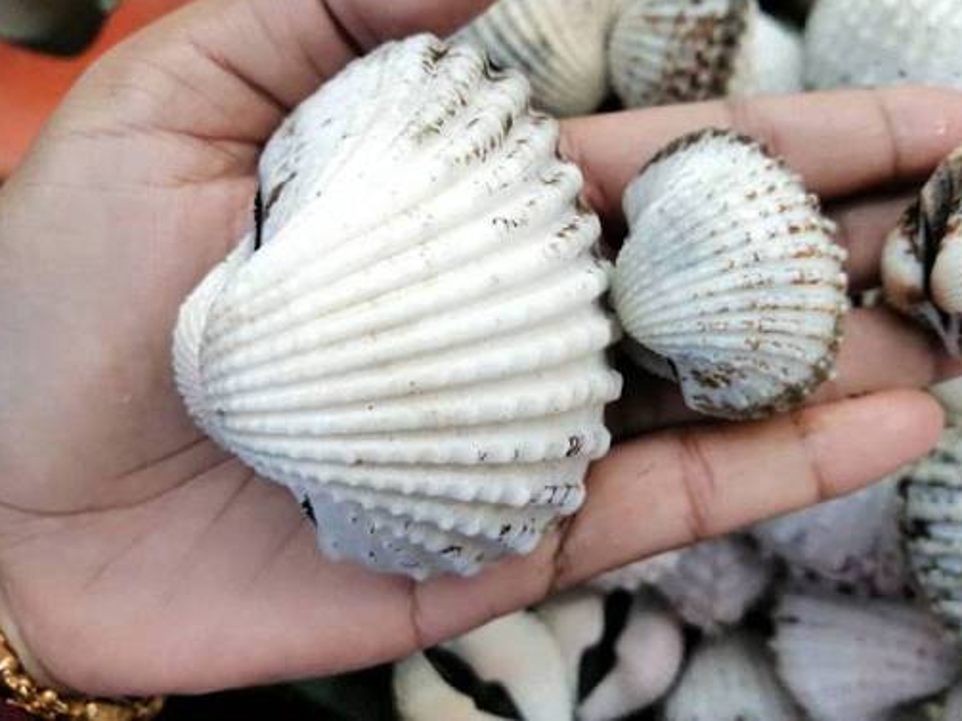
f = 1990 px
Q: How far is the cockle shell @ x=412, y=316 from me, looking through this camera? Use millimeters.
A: 265 mm
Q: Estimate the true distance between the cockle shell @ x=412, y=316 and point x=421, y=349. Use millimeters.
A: 5 mm
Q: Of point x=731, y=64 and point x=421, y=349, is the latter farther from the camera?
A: No
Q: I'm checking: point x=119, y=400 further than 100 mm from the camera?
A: Yes
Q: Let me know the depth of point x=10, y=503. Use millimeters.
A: 308 mm
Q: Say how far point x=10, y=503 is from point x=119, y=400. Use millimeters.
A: 24 mm
